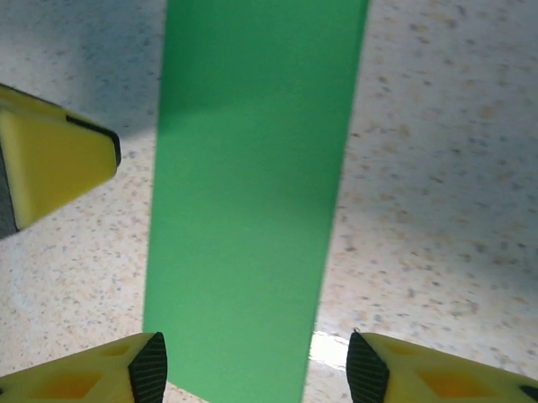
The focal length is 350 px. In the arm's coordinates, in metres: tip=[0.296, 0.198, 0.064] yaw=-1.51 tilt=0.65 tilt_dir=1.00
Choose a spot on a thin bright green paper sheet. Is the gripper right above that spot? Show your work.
Thin bright green paper sheet: at (259, 72)
Spot straight below the gripper: (331, 294)
Offset right in the picture ≈ -0.032 m
Offset up in the picture ≈ 0.091 m
Picture right, in the arm's axes = (cos(yaw), sin(yaw)) = (cos(-1.51), sin(-1.51)) = (0.061, -0.998)
Picture up, in the arm's axes = (-sin(yaw), cos(yaw)) = (0.998, 0.061)
Move = offset right · picture right + offset up · picture up = -0.032 · (0.061, -0.998) + 0.091 · (0.998, 0.061) = (0.089, 0.037) m
Target = tip + move = (0.296, 0.198) + (0.089, 0.037) = (0.385, 0.235) m
Distance to move = √(0.089² + 0.037²) = 0.096 m
Lined up (within 0.02 m)? 0.096 ≥ 0.02, so no
